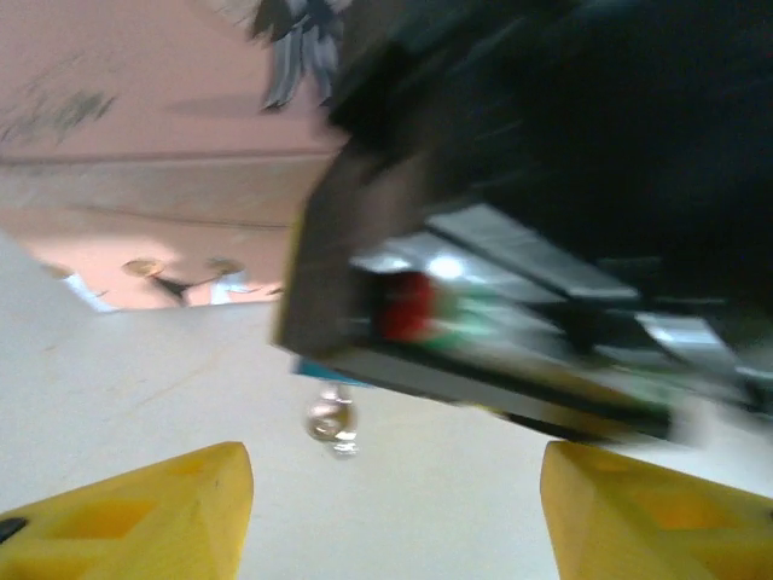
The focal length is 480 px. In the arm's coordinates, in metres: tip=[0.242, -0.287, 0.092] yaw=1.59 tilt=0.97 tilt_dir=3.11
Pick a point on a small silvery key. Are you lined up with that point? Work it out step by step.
Small silvery key: at (330, 419)
Where the gripper would land if it went straight down: (377, 506)
Gap right in the picture ≈ -0.017 m
Gap up in the picture ≈ 0.029 m
Picture right, in the arm's axes = (cos(yaw), sin(yaw)) = (cos(1.59), sin(1.59)) = (-0.019, 1.000)
Picture up, in the arm's axes = (-sin(yaw), cos(yaw)) = (-1.000, -0.019)
Move = gap right · picture right + gap up · picture up = -0.017 · (-0.019, 1.000) + 0.029 · (-1.000, -0.019) = (-0.029, -0.018) m
Goal = tip + move = (0.242, -0.287) + (-0.029, -0.018) = (0.213, -0.305) m
Length of the move = √((-0.029)² + (-0.018)²) = 0.034 m
Lined up (within 0.02 m)? 0.034 ≥ 0.02, so no
